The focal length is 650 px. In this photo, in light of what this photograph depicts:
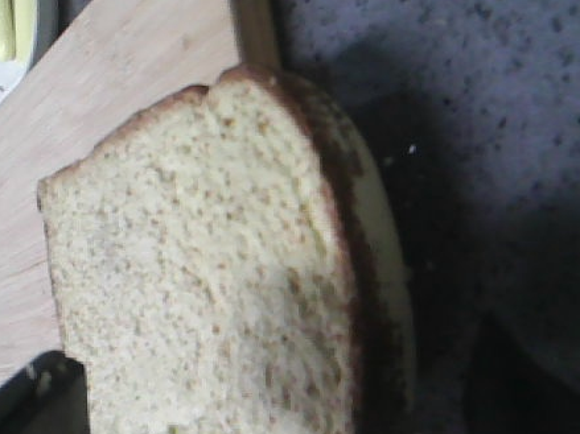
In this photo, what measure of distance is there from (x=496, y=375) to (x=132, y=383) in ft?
0.38

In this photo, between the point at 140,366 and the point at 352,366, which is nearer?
the point at 352,366

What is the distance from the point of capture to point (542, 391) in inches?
3.68

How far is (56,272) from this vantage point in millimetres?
225

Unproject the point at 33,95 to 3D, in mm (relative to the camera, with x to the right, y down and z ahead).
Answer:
(-114, -54, 286)

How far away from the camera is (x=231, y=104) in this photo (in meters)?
0.15

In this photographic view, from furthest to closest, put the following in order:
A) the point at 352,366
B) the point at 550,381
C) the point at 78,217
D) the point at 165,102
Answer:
the point at 78,217, the point at 165,102, the point at 352,366, the point at 550,381

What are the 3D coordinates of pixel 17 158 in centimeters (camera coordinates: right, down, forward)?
(-12.8, -2.7, 30.2)

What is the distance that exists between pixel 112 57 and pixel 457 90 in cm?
13.4

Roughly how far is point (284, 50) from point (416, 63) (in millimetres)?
47

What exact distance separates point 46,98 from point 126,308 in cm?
12.9

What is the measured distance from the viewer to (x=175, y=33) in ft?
0.66

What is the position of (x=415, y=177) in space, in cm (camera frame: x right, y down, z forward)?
(2.9, -0.9, 15.5)

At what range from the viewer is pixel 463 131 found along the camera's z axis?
0.15 meters

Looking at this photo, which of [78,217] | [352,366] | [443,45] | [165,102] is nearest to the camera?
[352,366]

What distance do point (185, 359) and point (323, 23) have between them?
0.316ft

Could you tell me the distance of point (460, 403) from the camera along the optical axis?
0.483 feet

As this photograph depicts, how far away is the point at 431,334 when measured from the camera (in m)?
0.15

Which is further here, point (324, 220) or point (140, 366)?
point (140, 366)

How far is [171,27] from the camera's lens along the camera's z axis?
0.660 feet

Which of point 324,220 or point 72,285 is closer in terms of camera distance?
point 324,220

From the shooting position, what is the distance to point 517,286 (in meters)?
0.14
